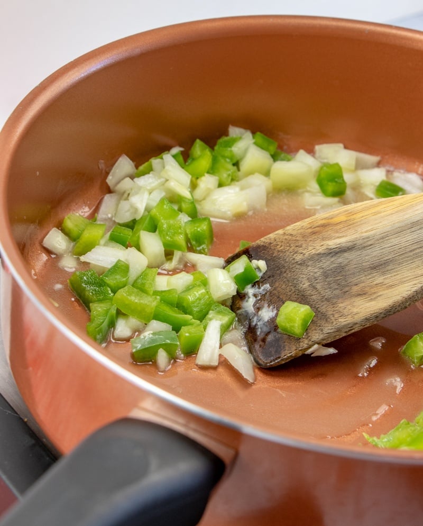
Judging by the image, how wide do you think the onion piece seen at (210,345) is? Reply in plain English.
Answer: 0.7 centimetres
At what distance from the camera does the onion piece seen at (210,345) appear? Reply in plain English.
Answer: Roughly 35.1 centimetres.
Tell me the distance from the viewpoint to the green pepper piece seen at (153,345). Reply in plain English.
Answer: Maybe 34.3 centimetres.
